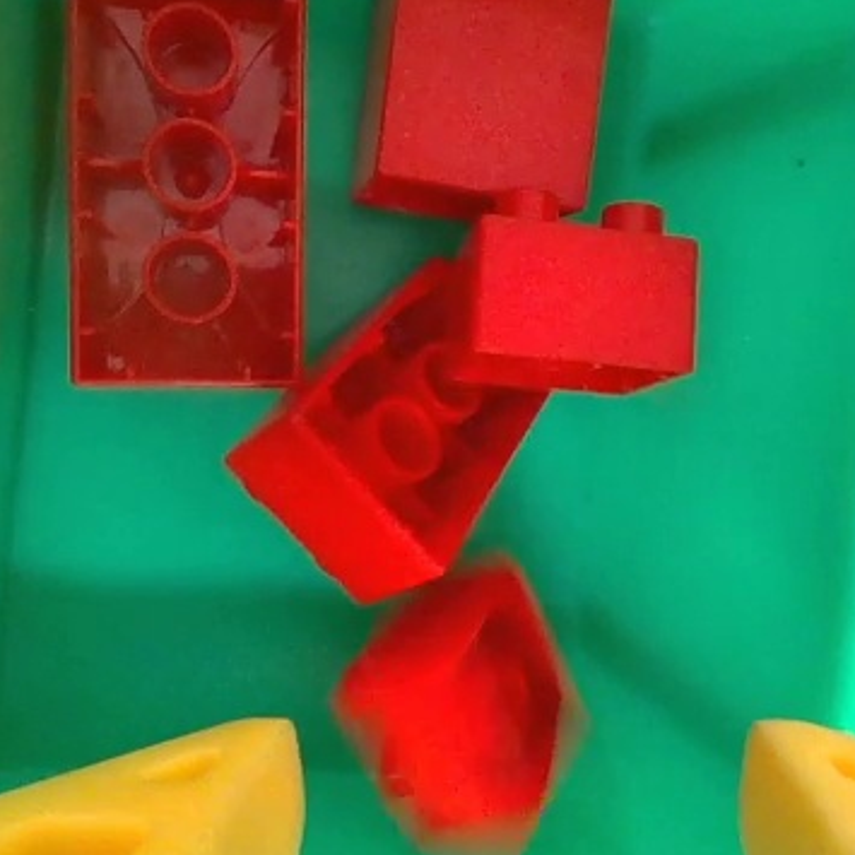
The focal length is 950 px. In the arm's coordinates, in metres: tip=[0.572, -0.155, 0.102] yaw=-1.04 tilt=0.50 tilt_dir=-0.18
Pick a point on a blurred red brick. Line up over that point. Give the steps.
Blurred red brick: pixel (456, 716)
Where the gripper would land: (431, 651)
Offset right in the picture ≈ 0.002 m
Offset up in the picture ≈ -0.008 m
Picture right, in the arm's axes = (cos(yaw), sin(yaw)) = (cos(-1.04), sin(-1.04)) = (0.506, -0.862)
Picture up, in the arm's axes = (-sin(yaw), cos(yaw)) = (0.862, 0.506)
Move = offset right * picture right + offset up * picture up = 0.002 * (0.506, -0.862) + (-0.008) * (0.862, 0.506) = (-0.006, -0.006) m
New position = tip + move = (0.572, -0.155) + (-0.006, -0.006) = (0.566, -0.161) m
Distance to move = sqrt((-0.006)^2 + (-0.006)^2) = 0.008 m
Already lined up (within 0.02 m)? 0.008 < 0.02, so yes
